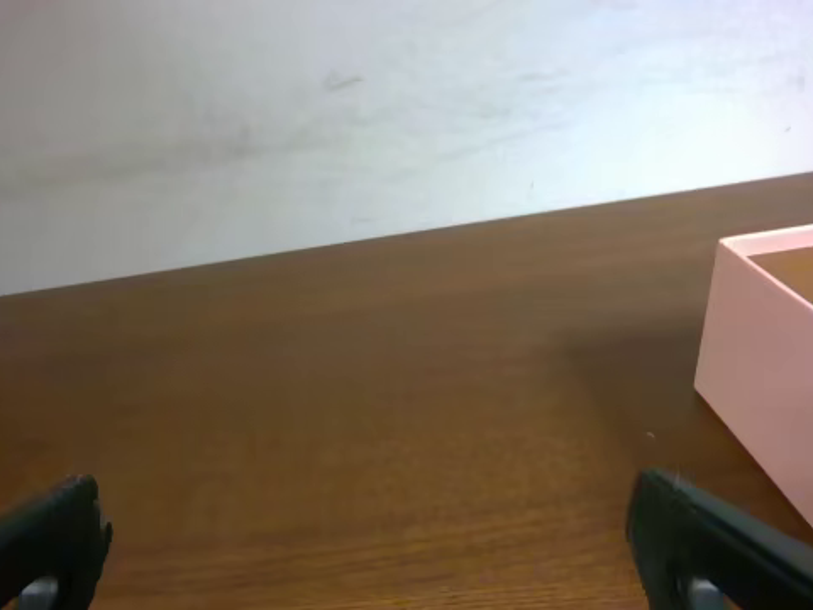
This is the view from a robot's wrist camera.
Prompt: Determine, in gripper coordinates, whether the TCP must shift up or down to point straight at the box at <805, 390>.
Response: down

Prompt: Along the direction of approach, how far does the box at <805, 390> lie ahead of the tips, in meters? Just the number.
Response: 0.125

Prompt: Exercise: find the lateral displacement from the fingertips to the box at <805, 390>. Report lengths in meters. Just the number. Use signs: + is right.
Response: 0.187

